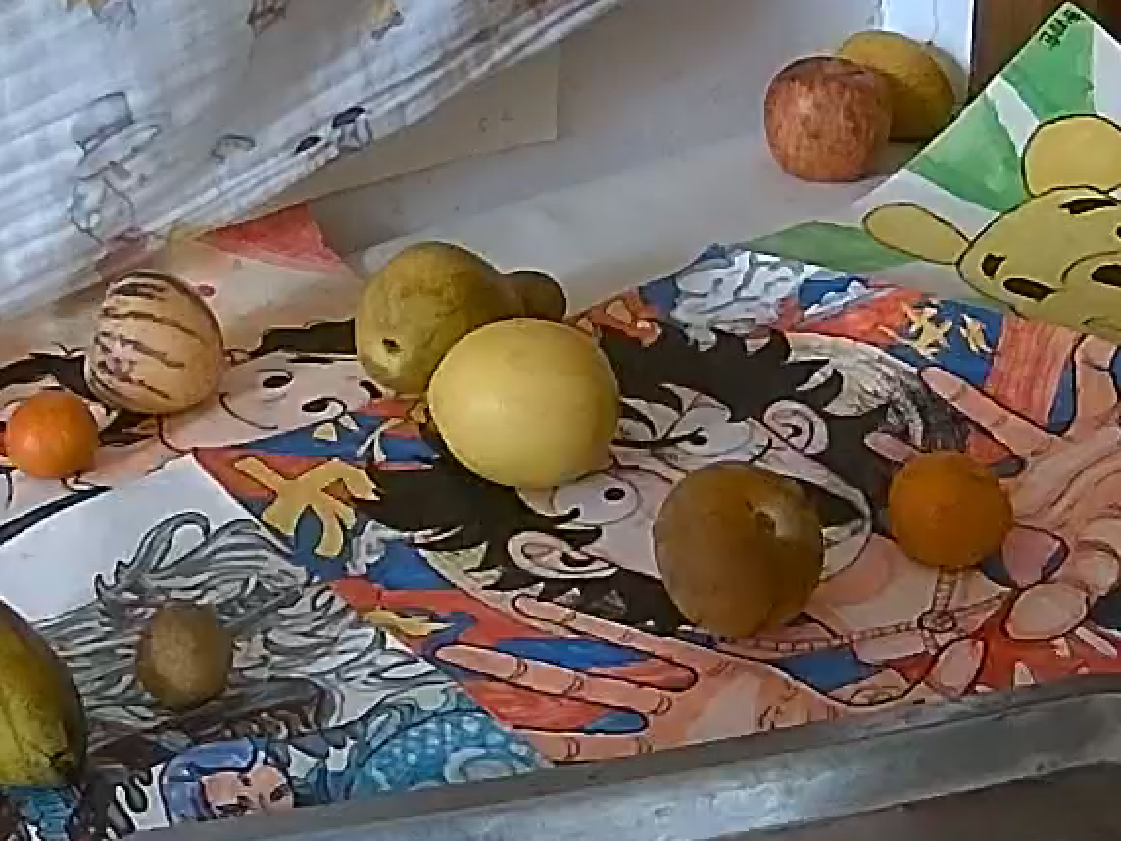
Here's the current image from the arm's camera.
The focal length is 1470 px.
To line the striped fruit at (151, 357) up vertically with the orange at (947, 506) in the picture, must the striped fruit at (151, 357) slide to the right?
Yes.
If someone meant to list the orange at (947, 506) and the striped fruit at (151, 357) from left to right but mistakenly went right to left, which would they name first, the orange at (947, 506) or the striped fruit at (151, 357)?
The orange.
